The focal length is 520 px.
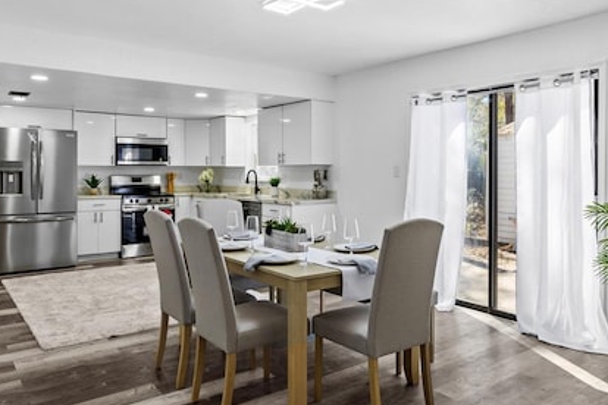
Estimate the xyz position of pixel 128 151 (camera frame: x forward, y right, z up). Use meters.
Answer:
(7.83, -2.57, 0.76)

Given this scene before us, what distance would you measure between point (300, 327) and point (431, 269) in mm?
730

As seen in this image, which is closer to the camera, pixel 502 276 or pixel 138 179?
pixel 502 276

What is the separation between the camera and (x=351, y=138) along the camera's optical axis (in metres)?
5.91

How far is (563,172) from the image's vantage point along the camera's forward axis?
3859mm

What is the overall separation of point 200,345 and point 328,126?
3.66m

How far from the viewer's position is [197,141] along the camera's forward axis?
27.5 ft

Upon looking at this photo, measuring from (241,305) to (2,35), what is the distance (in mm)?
2850

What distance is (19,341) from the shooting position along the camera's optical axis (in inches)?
160

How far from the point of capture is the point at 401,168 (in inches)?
208

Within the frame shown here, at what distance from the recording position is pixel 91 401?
3029 millimetres

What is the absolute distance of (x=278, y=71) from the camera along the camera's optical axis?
5629mm

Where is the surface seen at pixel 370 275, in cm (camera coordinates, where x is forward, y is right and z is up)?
(287, 37, -39)

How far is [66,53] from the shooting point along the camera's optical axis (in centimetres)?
430

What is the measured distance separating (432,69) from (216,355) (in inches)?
126

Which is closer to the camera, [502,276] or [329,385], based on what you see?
[329,385]

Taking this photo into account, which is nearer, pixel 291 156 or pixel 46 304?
pixel 46 304

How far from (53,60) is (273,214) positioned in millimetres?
2936

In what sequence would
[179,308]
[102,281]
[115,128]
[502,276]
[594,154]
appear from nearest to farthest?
[179,308], [594,154], [502,276], [102,281], [115,128]

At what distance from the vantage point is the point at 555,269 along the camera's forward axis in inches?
155

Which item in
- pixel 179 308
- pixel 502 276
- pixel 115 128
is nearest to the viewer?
pixel 179 308

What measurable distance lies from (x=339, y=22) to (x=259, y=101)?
2.38 m

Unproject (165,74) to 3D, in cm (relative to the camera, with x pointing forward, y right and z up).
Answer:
(480, -126, 118)
